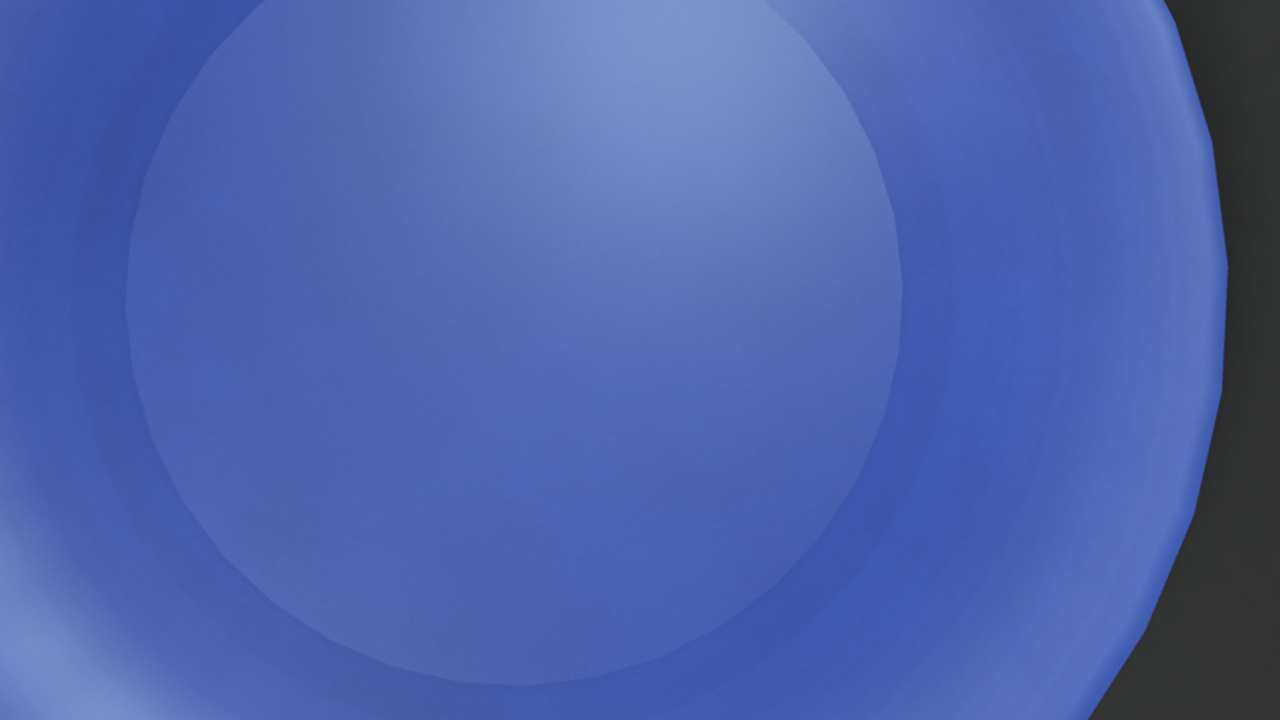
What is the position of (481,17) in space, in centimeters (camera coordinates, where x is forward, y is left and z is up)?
(28.3, 2.4, 5.2)

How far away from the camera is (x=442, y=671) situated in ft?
0.923

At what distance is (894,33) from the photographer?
279 millimetres

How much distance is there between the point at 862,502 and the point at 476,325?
6.4 centimetres

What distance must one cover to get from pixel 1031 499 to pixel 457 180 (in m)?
0.097

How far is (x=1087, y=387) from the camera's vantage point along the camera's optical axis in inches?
10.70

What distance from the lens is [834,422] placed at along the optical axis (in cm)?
28.2

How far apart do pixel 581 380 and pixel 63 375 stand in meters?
0.077

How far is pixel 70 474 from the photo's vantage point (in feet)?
0.910

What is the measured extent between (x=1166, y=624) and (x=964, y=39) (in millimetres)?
93

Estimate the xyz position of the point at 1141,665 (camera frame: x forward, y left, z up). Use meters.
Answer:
(0.285, -0.076, -0.046)

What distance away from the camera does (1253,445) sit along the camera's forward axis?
28.6cm

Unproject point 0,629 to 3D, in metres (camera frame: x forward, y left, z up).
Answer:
(0.270, 0.092, -0.039)

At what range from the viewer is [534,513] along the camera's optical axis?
11.09 inches

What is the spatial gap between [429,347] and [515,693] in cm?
5.3

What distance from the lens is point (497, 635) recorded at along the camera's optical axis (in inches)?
11.08

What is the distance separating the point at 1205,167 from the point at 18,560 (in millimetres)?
179

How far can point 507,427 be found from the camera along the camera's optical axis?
0.925 feet
